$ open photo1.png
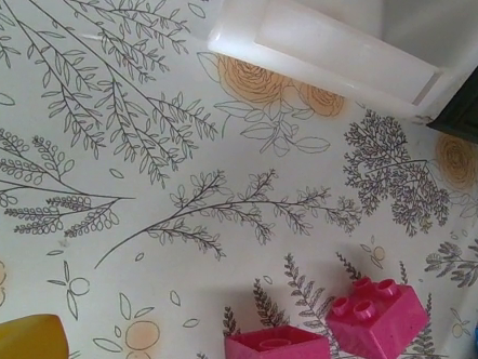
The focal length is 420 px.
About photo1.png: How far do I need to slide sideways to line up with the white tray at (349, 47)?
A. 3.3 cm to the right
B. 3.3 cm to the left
A. 3.3 cm to the right
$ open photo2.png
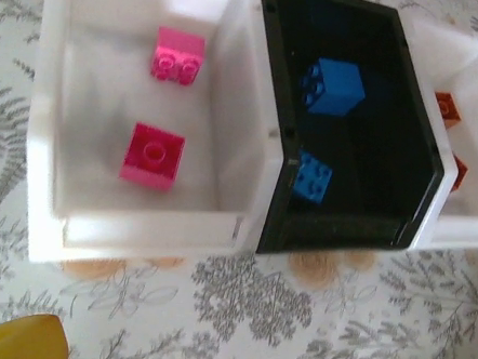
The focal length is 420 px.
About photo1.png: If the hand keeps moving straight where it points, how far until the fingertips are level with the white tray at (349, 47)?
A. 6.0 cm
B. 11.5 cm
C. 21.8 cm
B. 11.5 cm
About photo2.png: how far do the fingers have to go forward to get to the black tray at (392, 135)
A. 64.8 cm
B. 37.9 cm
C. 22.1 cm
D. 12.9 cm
C. 22.1 cm
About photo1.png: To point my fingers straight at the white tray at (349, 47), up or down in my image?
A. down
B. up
B. up
